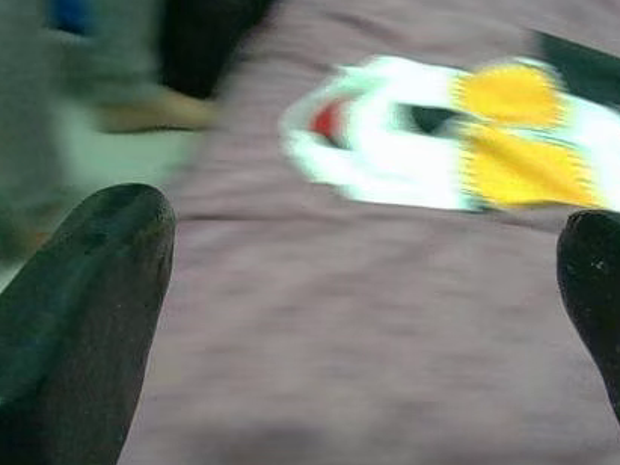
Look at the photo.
<question>At what distance from the camera does the surface at (380,414) appear, in mm?</question>
<answer>About 176 millimetres.</answer>
<question>At what distance from the camera does the surface at (296,43) appear, in mm?</question>
<answer>About 410 millimetres.</answer>
<question>At what distance from the camera does the surface at (311,391) appear, in mm?</question>
<answer>About 183 millimetres.</answer>
<question>At what distance from the camera does the surface at (103,89) appear, in mm?</question>
<answer>About 989 millimetres.</answer>
<question>At what distance from the camera does the surface at (454,18) appear, in mm?</question>
<answer>About 422 millimetres.</answer>
<question>At what distance from the camera does the surface at (56,270) appear, in mm?</question>
<answer>About 71 millimetres.</answer>
<question>Give me the depth of the surface at (389,213). Answer in mm.</question>
<answer>I'd estimate 252 millimetres.</answer>
<question>Estimate the real-world distance between the surface at (311,391) and the surface at (389,213). Answer in mm.</question>
<answer>About 93 millimetres.</answer>
